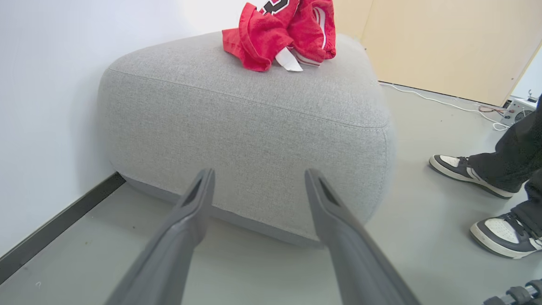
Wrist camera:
does the seat @ [246, 122] sit further than 20 in away from the lens
Reply YES or NO. NO.
What depth does the camera see the surface at [214, 93] at? ~13.3 in.
What's the depth to the surface at [60, 48]? ~14.1 in.
Q: distance between the seat @ [246, 122] and the surface at [192, 167]? ~5.2 in.
i need the depth for the surface at [192, 167] ~15.3 in.
Please compute the straight-line distance between the surface at [41, 206] and the surface at [31, 295]. ~6.0 in.
hey which is further back, the surface at [41, 206] or the surface at [376, 179] The surface at [41, 206].
